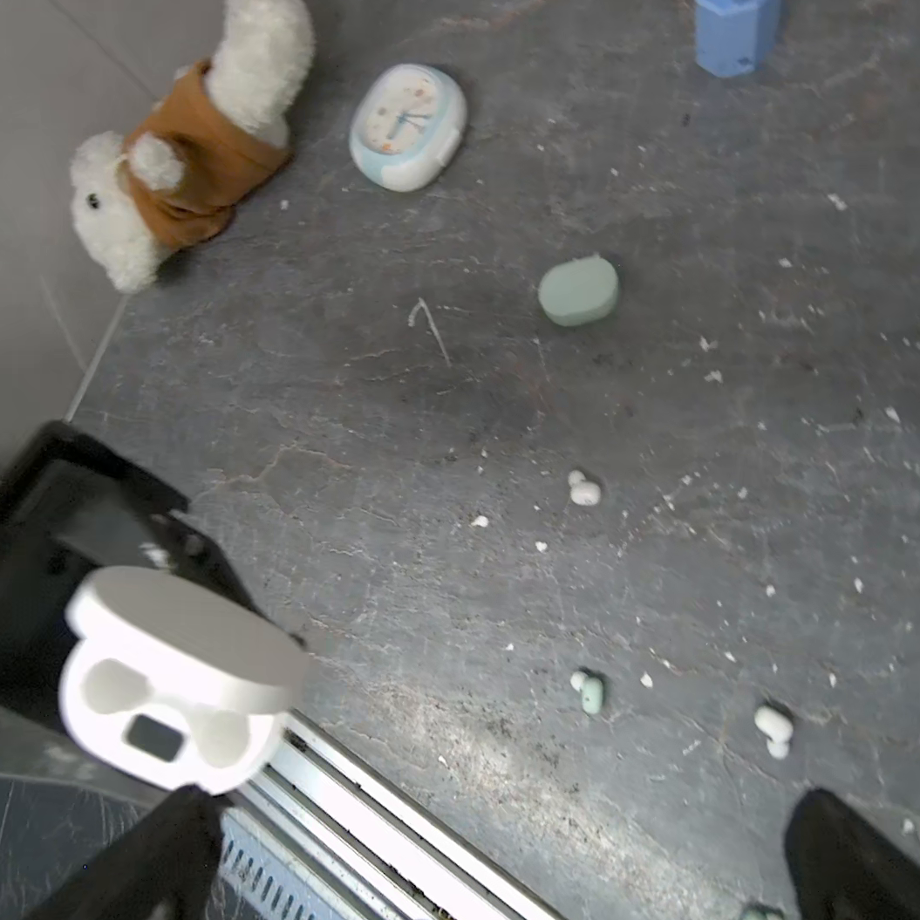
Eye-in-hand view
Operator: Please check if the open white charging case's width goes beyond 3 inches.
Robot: no
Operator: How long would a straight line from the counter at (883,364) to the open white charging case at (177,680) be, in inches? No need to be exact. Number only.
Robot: 17
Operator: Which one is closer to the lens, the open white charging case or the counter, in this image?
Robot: open white charging case
